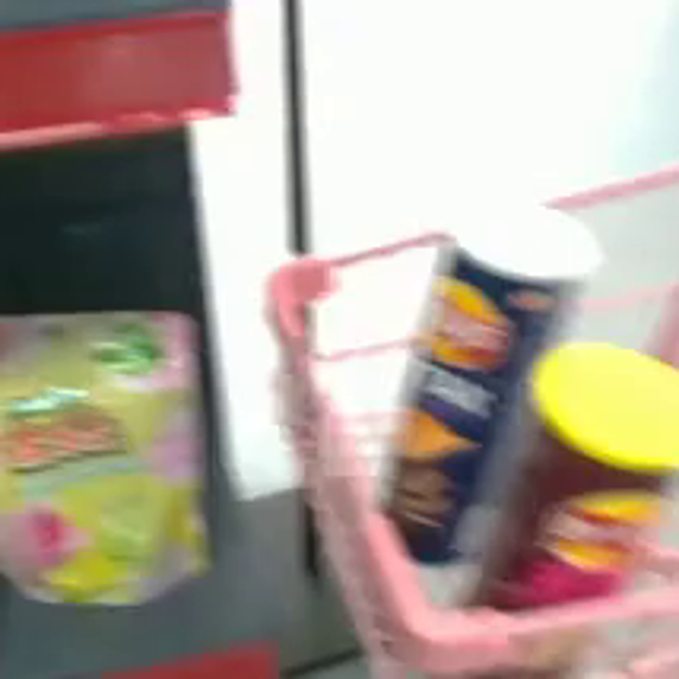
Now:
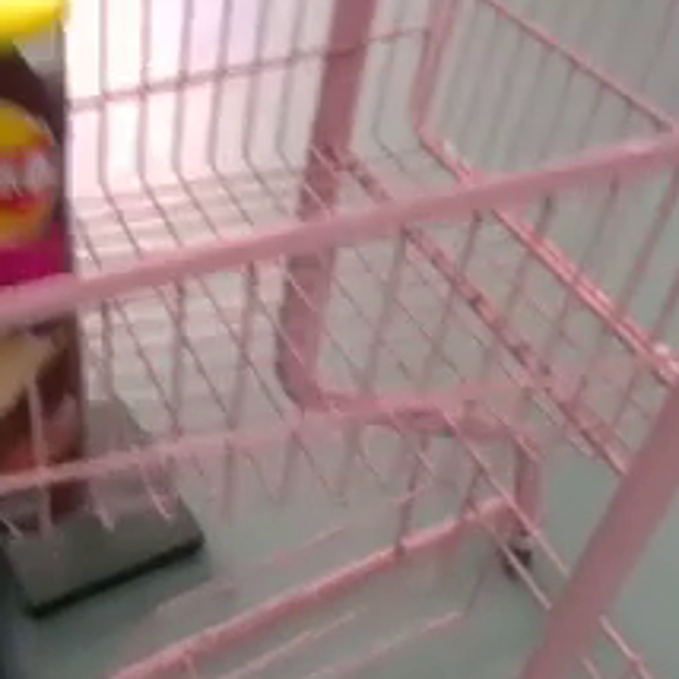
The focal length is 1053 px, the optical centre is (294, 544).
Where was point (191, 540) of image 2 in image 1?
hidden
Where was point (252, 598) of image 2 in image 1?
out of view
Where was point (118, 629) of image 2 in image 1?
out of view
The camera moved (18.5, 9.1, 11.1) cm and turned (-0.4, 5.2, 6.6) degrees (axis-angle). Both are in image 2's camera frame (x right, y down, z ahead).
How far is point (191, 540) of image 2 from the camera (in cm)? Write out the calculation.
Same point in image 1: hidden, so can't triangulate
Depth by eye ≈ 124.5 cm
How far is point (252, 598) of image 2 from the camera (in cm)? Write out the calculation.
Same point in image 1: out of view, so can't triangulate
Depth by eye ≈ 120.4 cm
